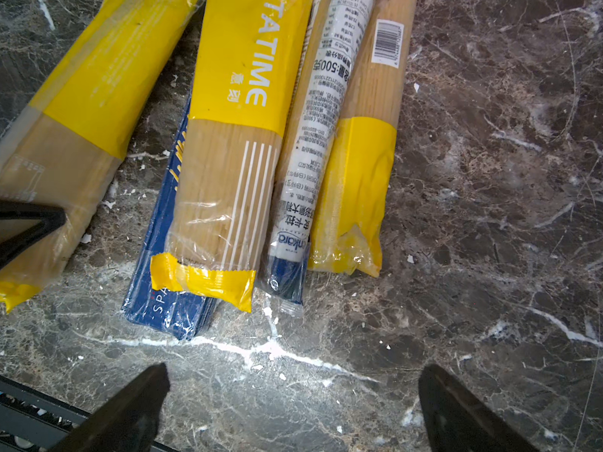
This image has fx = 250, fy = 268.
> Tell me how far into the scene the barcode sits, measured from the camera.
Approximately 8.9 inches
